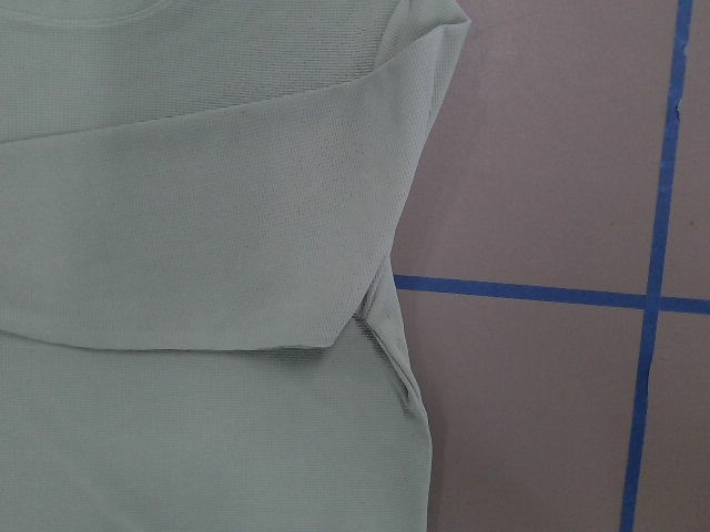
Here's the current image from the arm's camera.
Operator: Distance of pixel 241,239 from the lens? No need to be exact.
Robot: 35 centimeters
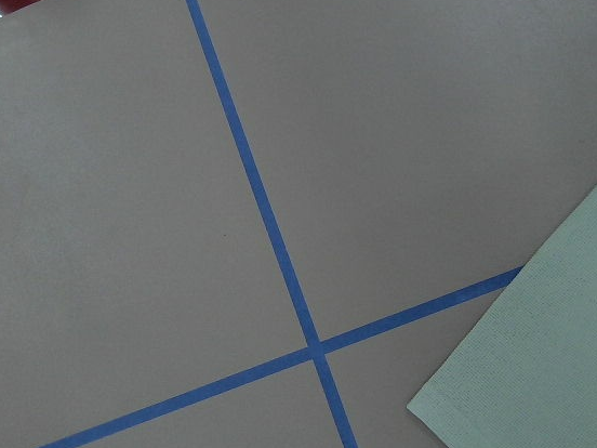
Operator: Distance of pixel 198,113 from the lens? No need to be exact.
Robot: 44 centimeters
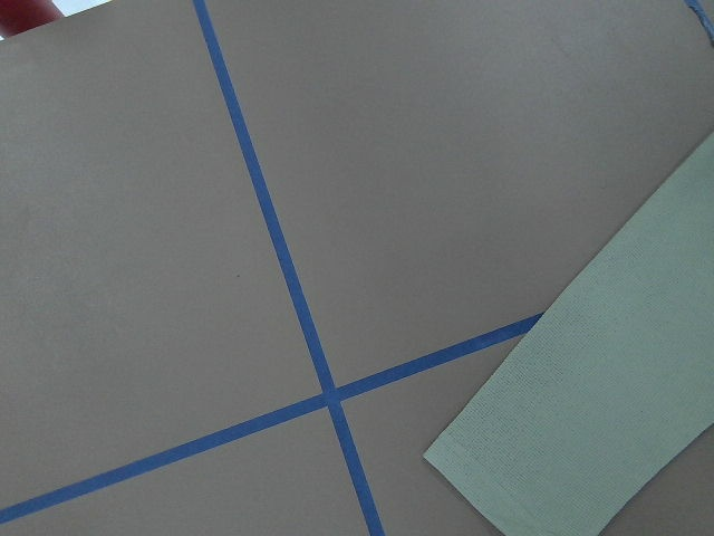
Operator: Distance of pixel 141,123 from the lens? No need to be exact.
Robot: 44 centimeters
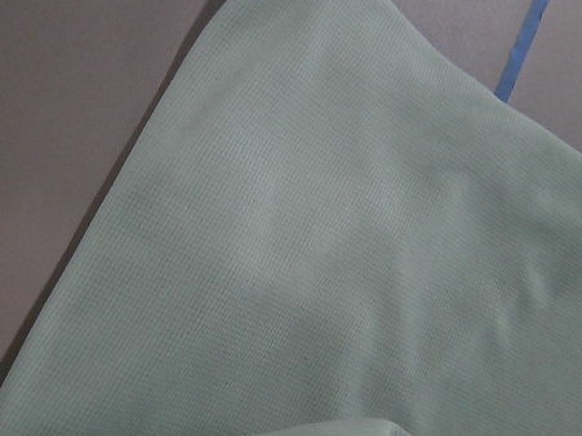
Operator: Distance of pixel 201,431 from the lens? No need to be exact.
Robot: 27 centimeters
